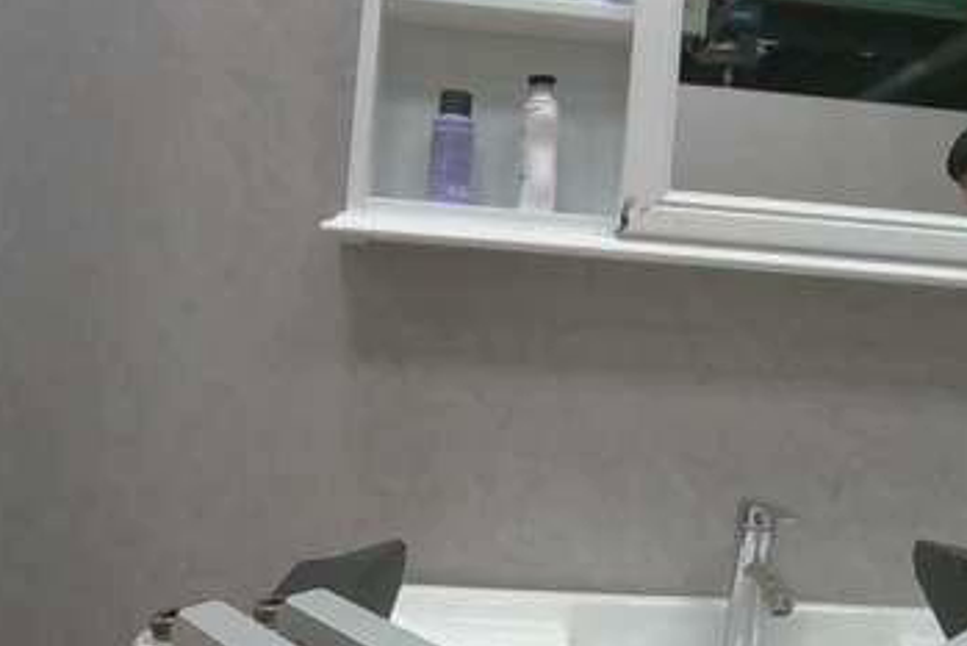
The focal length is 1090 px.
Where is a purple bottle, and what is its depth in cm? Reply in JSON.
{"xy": [447, 145], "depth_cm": 112.0}
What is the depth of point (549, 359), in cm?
121.4
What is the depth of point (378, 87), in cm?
112.1
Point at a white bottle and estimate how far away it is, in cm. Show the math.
Location: (536, 140)
Endpoints: (537, 209), (542, 76)
Apparent size = sqrt((542 - 537)^2 + (209 - 76)^2) = 133 px
Real size: about 14.2 cm
Distance = focal length * real size / apparent size = 1090 * 14.2 / 133 = 116.4 cm
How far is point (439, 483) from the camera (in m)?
1.199
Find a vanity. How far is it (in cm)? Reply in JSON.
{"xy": [644, 625], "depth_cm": 119.0}
